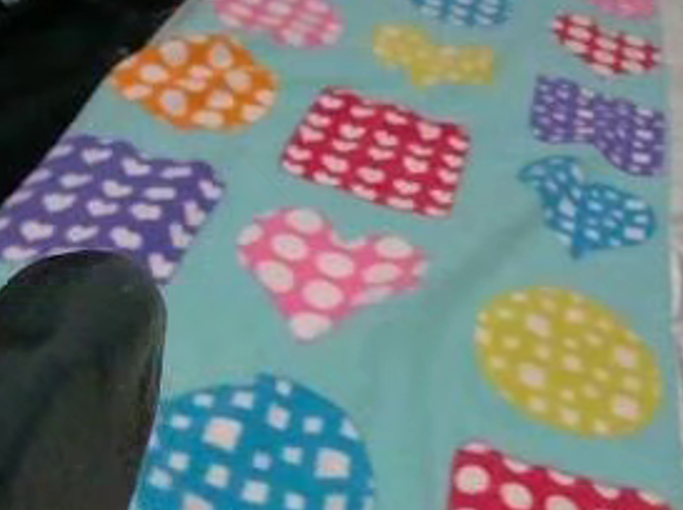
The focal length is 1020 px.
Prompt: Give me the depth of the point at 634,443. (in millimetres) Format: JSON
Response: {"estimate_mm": 623}

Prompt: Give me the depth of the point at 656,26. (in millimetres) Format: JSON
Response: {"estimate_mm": 1158}

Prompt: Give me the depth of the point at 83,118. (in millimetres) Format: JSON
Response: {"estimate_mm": 722}

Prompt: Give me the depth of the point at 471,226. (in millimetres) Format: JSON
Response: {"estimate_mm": 752}

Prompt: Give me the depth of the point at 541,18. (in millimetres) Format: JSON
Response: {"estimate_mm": 1080}

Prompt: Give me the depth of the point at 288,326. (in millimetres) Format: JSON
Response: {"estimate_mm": 621}

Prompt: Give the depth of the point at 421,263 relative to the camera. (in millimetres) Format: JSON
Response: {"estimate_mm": 702}

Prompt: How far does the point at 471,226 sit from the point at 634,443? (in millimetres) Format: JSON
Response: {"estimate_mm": 207}

